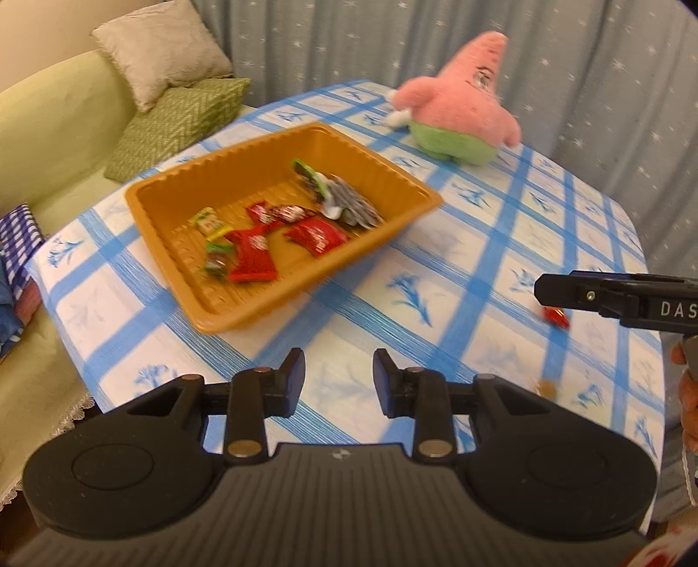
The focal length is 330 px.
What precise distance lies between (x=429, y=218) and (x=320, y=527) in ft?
1.338

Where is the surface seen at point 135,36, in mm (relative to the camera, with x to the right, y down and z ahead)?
(-705, -821, 710)

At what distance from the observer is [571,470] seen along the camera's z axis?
0.144 feet

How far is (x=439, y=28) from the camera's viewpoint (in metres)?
0.615

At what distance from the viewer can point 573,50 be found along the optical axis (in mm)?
442

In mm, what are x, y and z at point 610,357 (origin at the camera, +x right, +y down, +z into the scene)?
(340, 103, 297)

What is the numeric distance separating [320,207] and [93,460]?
0.345 m

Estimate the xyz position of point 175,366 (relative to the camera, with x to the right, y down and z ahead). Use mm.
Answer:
(-141, 76, 244)

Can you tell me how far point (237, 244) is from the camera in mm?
310

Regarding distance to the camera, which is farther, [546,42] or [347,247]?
[546,42]

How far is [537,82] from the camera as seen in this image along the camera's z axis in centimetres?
55.6

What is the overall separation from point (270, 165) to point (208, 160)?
0.085 meters

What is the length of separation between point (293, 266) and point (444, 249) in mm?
182

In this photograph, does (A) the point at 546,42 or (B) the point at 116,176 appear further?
(B) the point at 116,176

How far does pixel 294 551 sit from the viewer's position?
0.035 m

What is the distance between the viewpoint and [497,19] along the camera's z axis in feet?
1.862

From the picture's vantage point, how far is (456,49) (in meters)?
0.652

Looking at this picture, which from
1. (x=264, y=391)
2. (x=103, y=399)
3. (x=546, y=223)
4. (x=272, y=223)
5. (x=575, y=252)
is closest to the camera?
(x=264, y=391)

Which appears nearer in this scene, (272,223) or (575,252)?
(272,223)

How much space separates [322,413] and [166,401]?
179 mm

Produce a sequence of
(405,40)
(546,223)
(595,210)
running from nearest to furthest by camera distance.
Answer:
(546,223) → (595,210) → (405,40)

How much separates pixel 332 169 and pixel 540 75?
0.581 meters

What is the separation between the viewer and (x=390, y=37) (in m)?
0.702
